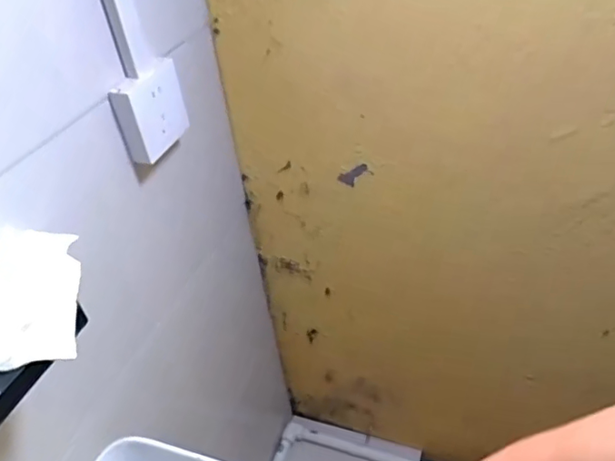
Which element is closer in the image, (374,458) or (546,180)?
(546,180)

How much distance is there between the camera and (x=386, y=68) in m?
0.69

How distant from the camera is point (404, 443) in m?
1.21

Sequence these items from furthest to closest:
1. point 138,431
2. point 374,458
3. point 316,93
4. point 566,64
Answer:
1. point 374,458
2. point 138,431
3. point 316,93
4. point 566,64

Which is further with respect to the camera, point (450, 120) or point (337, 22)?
point (450, 120)

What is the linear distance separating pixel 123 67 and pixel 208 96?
0.22 meters

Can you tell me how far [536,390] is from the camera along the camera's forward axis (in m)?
0.89

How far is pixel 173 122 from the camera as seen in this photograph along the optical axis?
65.8 centimetres

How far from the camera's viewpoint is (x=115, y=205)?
93.6 cm

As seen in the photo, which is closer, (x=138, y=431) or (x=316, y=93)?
(x=316, y=93)

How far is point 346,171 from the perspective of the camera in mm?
787

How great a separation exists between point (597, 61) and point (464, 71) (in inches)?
5.85

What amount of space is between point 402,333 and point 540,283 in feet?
0.99

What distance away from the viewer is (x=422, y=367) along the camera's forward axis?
3.441ft

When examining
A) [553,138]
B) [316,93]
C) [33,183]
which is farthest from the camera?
[33,183]

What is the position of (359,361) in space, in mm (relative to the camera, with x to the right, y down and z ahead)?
(106, 267, 1104)

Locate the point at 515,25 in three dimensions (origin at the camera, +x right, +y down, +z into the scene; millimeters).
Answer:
(227, -223, 581)

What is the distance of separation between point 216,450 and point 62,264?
792 mm

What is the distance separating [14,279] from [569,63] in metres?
0.60

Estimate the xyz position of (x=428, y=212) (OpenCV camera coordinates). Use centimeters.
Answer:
(17.9, -2.6, 79.6)

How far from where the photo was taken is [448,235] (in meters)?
0.80

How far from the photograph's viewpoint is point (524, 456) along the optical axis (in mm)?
345

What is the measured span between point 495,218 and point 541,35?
26.1 centimetres
